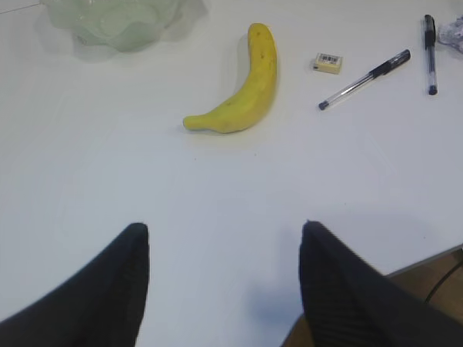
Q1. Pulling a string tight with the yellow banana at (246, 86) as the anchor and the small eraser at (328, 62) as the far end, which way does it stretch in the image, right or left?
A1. right

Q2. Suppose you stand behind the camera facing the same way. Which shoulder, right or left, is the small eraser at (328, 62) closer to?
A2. right

